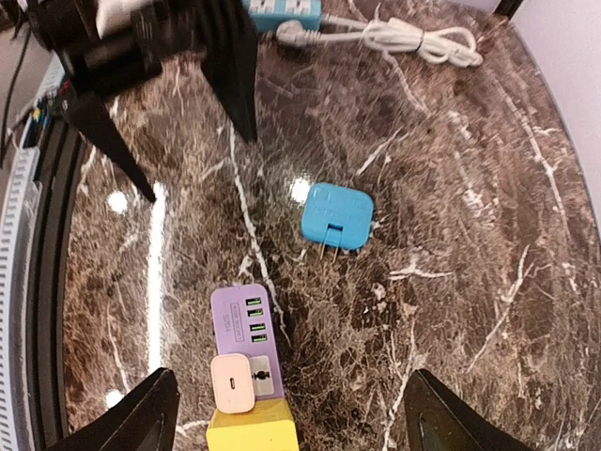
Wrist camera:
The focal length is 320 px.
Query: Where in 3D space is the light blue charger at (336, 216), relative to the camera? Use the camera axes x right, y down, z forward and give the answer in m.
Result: 0.042, -0.009, 0.301
